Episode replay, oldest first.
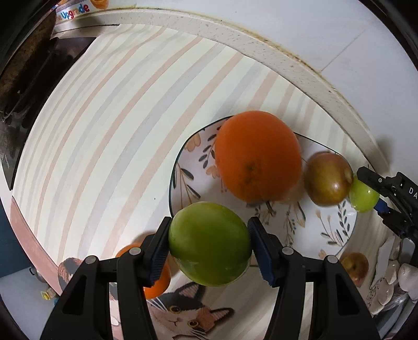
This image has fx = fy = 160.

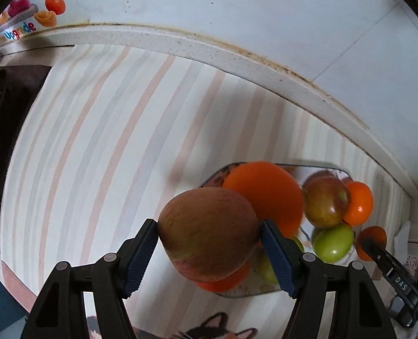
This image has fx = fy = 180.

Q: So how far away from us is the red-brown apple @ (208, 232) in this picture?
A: Around 0.094 m.
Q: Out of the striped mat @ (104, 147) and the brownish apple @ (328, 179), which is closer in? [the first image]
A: The brownish apple.
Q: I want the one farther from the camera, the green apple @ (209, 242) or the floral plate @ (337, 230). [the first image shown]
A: The floral plate.
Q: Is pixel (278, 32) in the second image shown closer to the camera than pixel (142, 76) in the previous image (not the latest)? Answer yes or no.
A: Yes.
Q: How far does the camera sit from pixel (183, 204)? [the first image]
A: Around 0.154 m.
